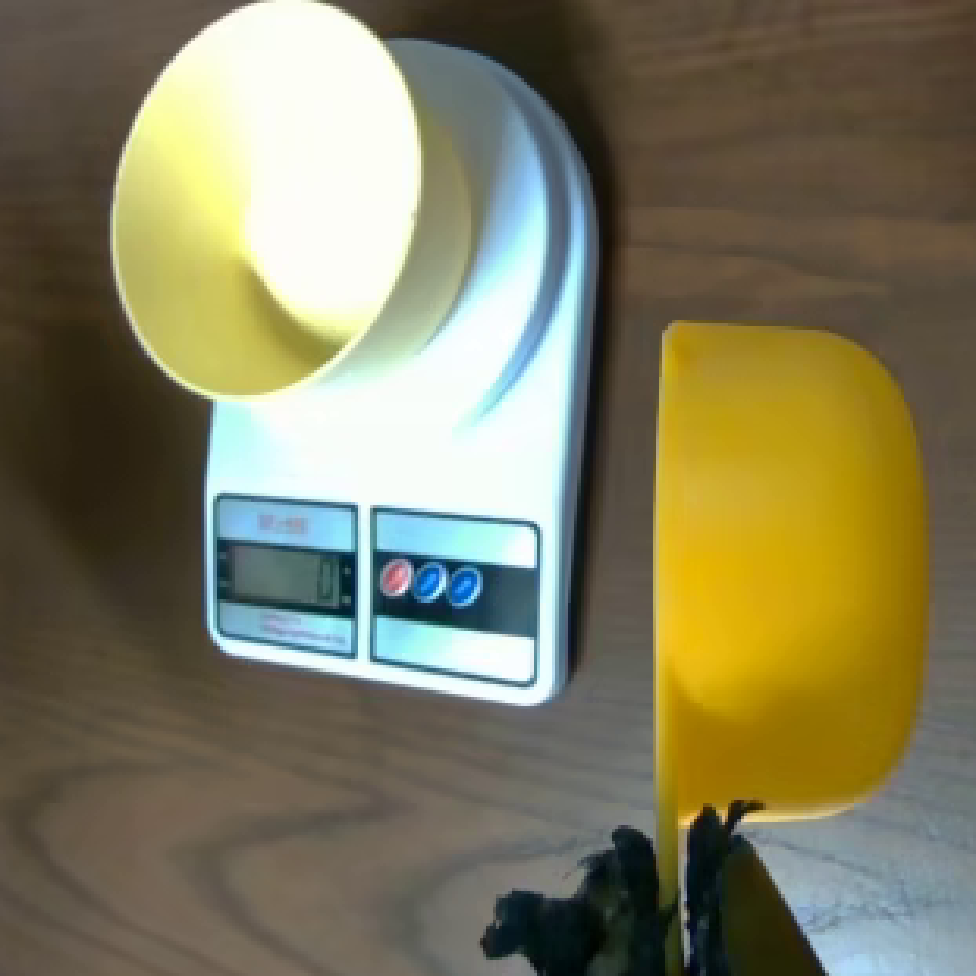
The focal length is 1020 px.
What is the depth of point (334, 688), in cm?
38.7
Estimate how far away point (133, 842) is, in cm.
42.6
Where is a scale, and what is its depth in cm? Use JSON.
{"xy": [390, 475], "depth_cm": 35.1}
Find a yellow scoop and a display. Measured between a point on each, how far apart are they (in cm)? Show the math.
Yellow scoop: at (789, 484), depth ≈ 10.0 cm
Display: at (280, 575), depth ≈ 37.5 cm
Gap across the image ≈ 14.8 cm
Depth gap = 37.5 − 10.0 = 27.5 cm
Distance = √(gap across the image² + depth gap²) = √(14.8² + 27.5²) = 31.2 cm
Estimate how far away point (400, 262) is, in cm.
27.6
